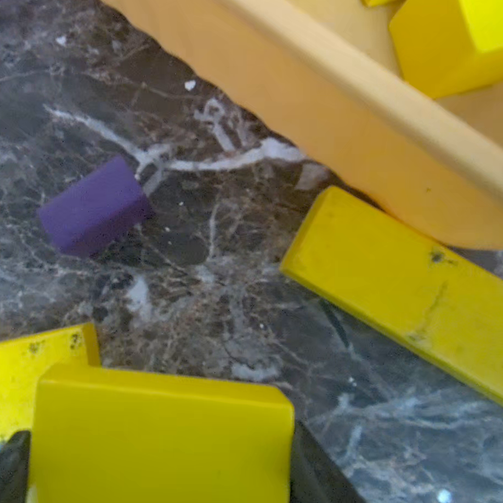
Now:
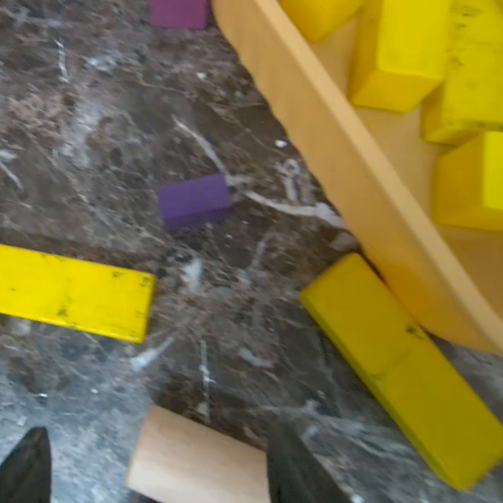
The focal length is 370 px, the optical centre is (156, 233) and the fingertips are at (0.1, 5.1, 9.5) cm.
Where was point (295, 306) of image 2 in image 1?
[280, 283]
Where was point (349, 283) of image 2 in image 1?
[338, 227]
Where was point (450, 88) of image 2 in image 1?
out of view
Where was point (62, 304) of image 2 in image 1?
out of view
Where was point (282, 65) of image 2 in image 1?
out of view
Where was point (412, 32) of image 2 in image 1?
out of view
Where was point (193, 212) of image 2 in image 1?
[101, 221]
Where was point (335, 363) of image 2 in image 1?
[356, 334]
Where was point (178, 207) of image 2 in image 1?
[78, 224]
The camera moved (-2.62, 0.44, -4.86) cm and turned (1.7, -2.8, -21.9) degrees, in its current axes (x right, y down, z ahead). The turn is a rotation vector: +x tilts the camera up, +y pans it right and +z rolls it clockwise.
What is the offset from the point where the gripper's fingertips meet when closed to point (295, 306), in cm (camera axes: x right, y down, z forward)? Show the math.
Same point in image 1: (280, 283)
Lens distortion: small, but non-square pixels can throw off triangulation
Estimated depth: about 17.6 cm
Right of the camera: about 6.6 cm
Down from the camera: about 3.2 cm
Offset = (right, down, depth) - fingertips = (6.6, 3.2, 17.6) - (0.1, 5.1, 9.5) = (6.5, -1.9, 8.1) cm
Between the fingers? no
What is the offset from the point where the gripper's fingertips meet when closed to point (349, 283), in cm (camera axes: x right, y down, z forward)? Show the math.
Same point in image 1: (338, 227)
Lens distortion: small, but non-square pixels can throw off triangulation
Estimated depth: about 16.2 cm
Right of the camera: about 8.5 cm
Down from the camera: about 2.0 cm
Offset = (right, down, depth) - fingertips = (8.5, 2.0, 16.2) - (0.1, 5.1, 9.5) = (8.4, -3.1, 6.7) cm
Between the fingers? no
